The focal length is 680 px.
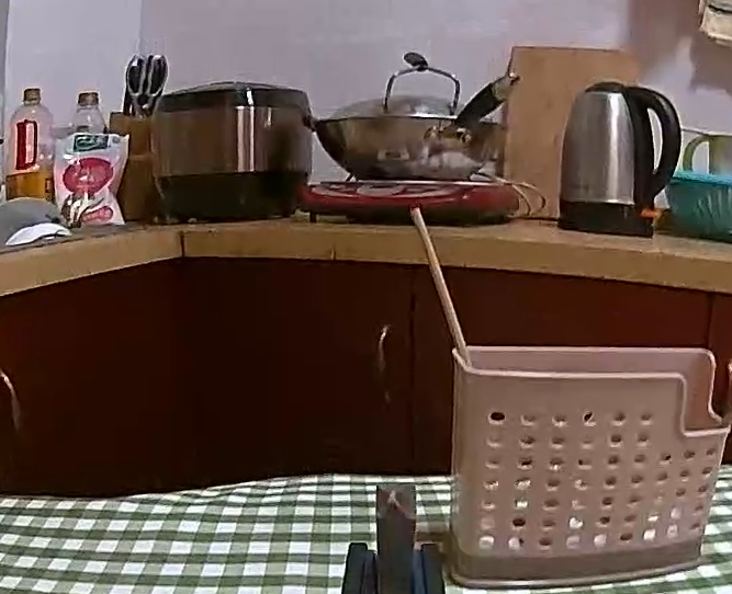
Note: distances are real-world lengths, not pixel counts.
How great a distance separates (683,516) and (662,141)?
65.7cm

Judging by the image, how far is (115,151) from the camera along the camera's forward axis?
3.882 feet

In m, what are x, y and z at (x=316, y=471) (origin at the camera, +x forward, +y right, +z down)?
(0.955, -0.073, 0.251)

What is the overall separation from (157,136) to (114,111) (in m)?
0.356

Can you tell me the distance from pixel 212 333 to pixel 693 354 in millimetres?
711

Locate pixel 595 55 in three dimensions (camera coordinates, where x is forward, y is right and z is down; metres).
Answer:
(1.227, 0.441, -0.490)

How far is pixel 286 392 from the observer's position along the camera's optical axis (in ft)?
3.122

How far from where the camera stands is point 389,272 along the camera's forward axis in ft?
2.843

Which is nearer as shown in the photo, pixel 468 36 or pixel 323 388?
pixel 323 388

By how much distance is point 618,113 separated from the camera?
3.044 ft

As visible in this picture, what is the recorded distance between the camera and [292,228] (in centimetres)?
92.7

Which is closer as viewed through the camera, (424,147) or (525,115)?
(424,147)

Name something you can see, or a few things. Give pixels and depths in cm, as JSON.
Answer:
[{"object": "caddy", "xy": [586, 477], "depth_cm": 38.9}]

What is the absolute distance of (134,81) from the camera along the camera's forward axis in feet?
4.013

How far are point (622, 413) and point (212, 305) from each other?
0.705 meters

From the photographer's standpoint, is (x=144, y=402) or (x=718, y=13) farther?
(x=718, y=13)

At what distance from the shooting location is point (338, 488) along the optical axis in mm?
561

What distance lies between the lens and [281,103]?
1120 mm
